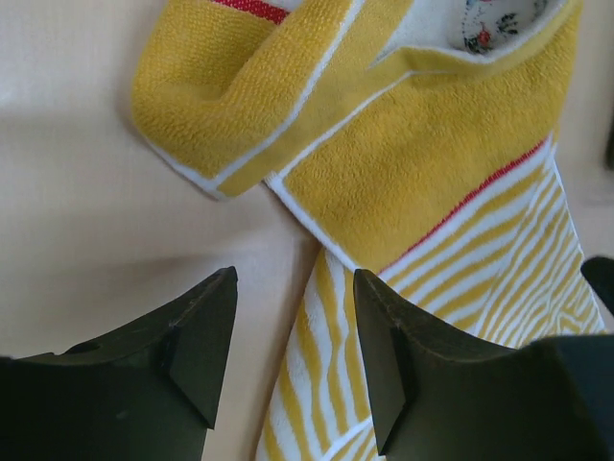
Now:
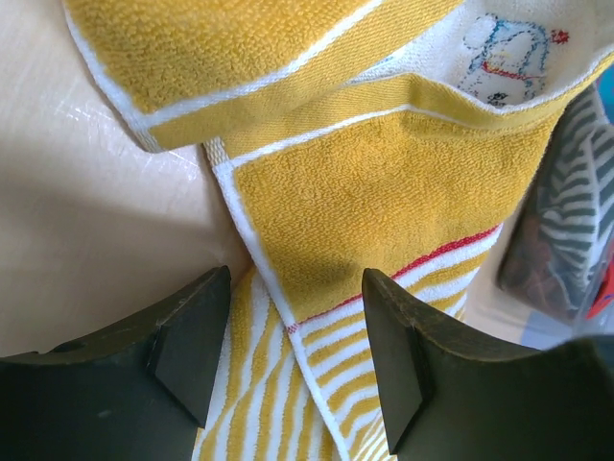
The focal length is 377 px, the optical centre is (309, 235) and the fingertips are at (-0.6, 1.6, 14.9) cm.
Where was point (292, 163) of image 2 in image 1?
[326, 156]
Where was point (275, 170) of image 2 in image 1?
[315, 167]
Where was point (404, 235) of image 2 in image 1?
[444, 182]
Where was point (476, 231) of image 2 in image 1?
[521, 153]
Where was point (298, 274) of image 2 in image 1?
[358, 242]
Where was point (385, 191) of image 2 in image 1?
[415, 150]
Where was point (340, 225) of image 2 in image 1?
[381, 193]
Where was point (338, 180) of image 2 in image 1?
[370, 155]
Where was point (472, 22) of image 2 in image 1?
out of view
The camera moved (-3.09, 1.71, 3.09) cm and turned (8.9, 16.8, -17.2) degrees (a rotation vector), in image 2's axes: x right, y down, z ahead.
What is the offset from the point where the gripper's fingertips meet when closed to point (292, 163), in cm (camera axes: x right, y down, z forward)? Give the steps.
Same point in image 1: (326, 156)
Lens distortion: small
With the camera's turn undone = (326, 156) rotated by (-8.9, -16.8, 17.2) degrees = (230, 206)
Shift in x = 230 - 292 = -62 px
Pixels from centre = 230 - 309 = -79 px
Depth = (focal length * move right - pixels from centre * move ahead) / shift = (377 * (-3.09) - (-79) * 3.09) / (-62) = (-1164.93 - (-244.11)) / (-62) = -920.82 / (-62) = 14.9 cm
Right of the camera = (x - centre x) * depth / focal length = (292 - 309) * 14.9 / 377 = -0.7 cm
Down from the camera = (y - centre y) * depth / focal length = (163 - 235) * 14.9 / 377 = -2.8 cm
Offset = (right, down, depth) - fingertips = (-0.7, -2.8, 14.9) - (-0.6, 1.6, 14.9) = (-0.1, -4.4, 0.0) cm
Between the fingers? no
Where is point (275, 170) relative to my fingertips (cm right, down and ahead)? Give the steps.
Same point in image 1: (315, 167)
Lens distortion: small
With the camera's turn undone = (315, 167) rotated by (-8.9, -16.8, 17.2) degrees = (216, 213)
Shift in x = 216 - 275 = -59 px
Pixels from centre = 216 - 309 = -93 px
Depth = (focal length * move right - pixels from centre * move ahead) / shift = (377 * (-3.09) - (-93) * 3.09) / (-59) = (-1164.93 - (-287.37)) / (-59) = -877.56 / (-59) = 14.9 cm
Right of the camera = (x - centre x) * depth / focal length = (275 - 309) * 14.9 / 377 = -1.3 cm
Down from the camera = (y - centre y) * depth / focal length = (170 - 235) * 14.9 / 377 = -2.6 cm
Offset = (right, down, depth) - fingertips = (-1.3, -2.6, 14.9) - (-0.6, 1.6, 14.9) = (-0.7, -4.2, 0.0) cm
Between the fingers? no
